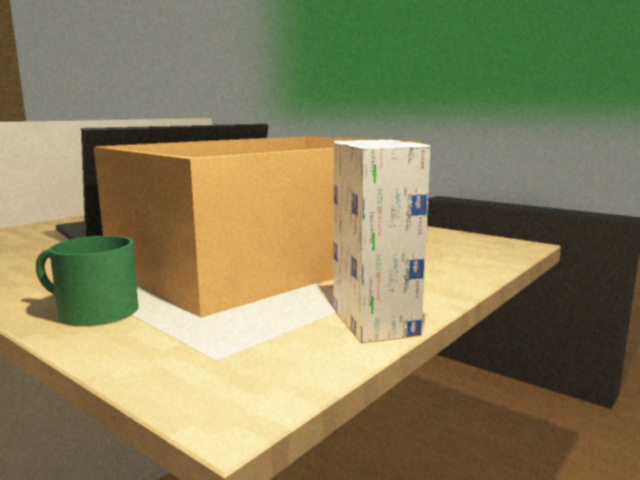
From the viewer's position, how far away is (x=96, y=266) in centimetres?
53.3

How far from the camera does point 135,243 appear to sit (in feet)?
2.16

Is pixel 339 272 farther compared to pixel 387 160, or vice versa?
pixel 339 272

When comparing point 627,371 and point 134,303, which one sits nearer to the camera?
point 134,303

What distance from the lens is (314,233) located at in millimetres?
656

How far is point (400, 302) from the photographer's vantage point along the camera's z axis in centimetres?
50.2

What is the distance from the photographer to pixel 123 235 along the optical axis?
683 mm

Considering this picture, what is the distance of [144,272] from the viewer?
65.3cm

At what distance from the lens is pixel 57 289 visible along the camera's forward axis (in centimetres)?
54.5

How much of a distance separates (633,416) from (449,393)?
22.44 inches

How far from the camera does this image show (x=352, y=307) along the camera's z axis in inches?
20.40

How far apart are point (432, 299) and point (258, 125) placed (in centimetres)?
46.7

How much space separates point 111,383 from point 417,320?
28.1 cm

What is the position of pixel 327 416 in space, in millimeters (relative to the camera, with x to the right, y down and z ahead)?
(6, 135, 401)

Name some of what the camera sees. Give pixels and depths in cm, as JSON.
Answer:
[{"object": "box", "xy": [380, 237], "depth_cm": 48.1}]

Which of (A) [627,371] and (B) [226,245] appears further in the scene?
(A) [627,371]

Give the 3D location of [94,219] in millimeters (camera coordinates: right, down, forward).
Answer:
(-348, -32, 810)
